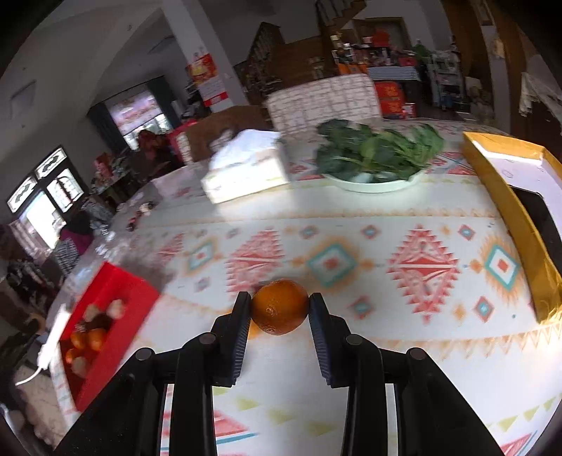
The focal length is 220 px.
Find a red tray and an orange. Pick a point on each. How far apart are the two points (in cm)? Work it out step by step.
Red tray: pixel (112, 284), depth ≈ 33.9 cm
Orange: pixel (280, 306), depth ≈ 11.3 cm
Offset across the image ≈ 34.2 cm
Depth offset = 33.9 - 11.3 = 22.6 cm
Total distance = √(offset across the image² + depth offset²) = √(34.2² + 22.6²) = 41.0 cm
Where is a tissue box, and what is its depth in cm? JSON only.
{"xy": [250, 163], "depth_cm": 32.9}
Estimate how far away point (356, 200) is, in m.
0.259
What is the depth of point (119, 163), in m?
2.821
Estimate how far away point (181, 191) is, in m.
0.544
